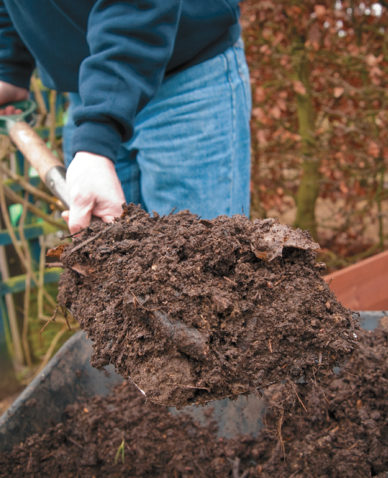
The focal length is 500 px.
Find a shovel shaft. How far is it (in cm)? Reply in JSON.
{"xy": [42, 161], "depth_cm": 88.6}
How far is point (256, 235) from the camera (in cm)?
66.3
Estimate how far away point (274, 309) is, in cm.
63.7
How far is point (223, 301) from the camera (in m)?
0.630
